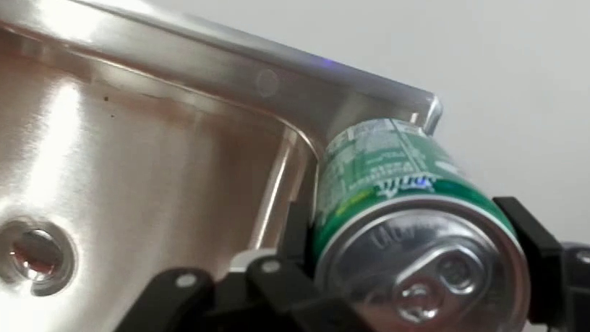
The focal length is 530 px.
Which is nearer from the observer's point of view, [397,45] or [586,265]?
[586,265]

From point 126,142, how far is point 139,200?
32 mm

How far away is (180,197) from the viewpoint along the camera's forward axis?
28.9cm

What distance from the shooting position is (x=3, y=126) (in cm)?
28.9

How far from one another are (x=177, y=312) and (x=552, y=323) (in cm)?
8.8

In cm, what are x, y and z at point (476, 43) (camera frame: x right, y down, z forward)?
(8.8, -6.0, 25.9)

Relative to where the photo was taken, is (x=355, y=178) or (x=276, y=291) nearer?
(x=276, y=291)

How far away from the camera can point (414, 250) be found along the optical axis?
131 millimetres

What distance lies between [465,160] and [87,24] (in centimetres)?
18.6

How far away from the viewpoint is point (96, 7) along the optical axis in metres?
0.21

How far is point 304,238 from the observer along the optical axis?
0.14 meters

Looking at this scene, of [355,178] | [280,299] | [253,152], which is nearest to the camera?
[280,299]

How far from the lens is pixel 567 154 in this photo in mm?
264

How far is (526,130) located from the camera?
0.866ft

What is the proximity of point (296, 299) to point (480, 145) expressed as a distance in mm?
191

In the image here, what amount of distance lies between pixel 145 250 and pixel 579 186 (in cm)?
23.2

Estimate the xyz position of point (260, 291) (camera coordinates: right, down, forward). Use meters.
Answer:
(-0.007, 0.027, 0.114)

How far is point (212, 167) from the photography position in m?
0.28

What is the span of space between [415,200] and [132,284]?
0.712 ft

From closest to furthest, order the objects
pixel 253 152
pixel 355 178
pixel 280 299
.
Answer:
pixel 280 299 → pixel 355 178 → pixel 253 152

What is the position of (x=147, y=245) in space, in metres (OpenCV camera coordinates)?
(-0.082, 0.045, 0.296)

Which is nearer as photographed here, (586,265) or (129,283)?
(586,265)

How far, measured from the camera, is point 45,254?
0.30 m
